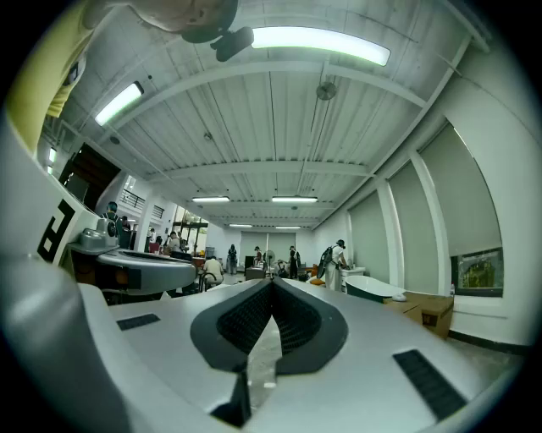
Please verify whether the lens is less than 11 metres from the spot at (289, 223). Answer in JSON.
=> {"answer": true}
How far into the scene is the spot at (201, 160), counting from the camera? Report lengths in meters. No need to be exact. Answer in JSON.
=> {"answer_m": 2.3}
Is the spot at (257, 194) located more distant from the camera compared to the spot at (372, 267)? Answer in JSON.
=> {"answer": true}
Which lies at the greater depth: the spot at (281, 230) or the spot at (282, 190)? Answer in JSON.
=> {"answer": "spot at (281, 230)"}
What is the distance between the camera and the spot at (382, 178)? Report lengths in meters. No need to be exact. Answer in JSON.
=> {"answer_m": 2.0}
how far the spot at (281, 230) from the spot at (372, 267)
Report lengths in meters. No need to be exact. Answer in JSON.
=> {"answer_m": 3.4}
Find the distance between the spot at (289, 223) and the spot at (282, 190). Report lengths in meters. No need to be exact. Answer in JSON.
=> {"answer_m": 1.7}
